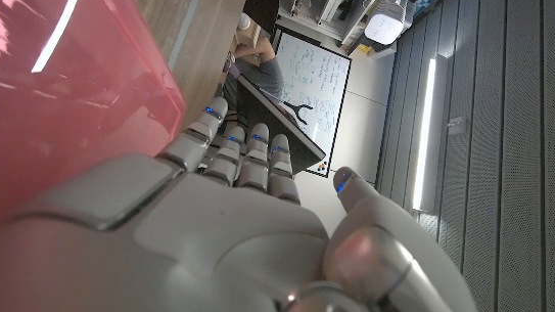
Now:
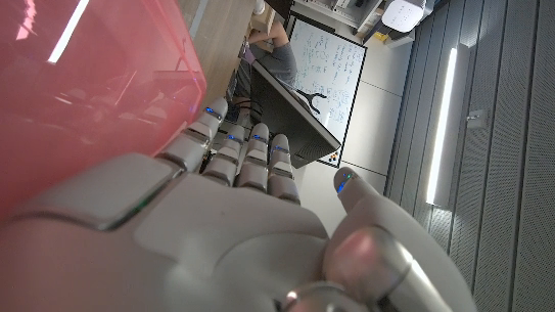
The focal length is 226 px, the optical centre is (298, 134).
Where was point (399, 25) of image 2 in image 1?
[380, 37]
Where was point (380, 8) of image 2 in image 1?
[363, 22]
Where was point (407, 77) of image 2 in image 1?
[391, 86]
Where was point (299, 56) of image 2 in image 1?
[286, 69]
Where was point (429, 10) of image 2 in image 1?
[409, 24]
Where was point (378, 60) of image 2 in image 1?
[363, 71]
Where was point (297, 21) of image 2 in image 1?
[284, 35]
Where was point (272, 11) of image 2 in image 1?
[257, 27]
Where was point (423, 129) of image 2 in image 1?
[408, 136]
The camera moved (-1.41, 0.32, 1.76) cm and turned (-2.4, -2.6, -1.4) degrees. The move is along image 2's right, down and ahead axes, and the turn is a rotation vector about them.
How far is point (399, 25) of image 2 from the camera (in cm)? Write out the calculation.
Match in image 1: (380, 37)
Lens distortion: small, but non-square pixels can throw off triangulation
Depth ≈ 205.8 cm
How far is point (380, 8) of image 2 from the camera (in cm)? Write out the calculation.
Match in image 1: (363, 22)
Lens distortion: small, but non-square pixels can throw off triangulation
Depth ≈ 216.6 cm
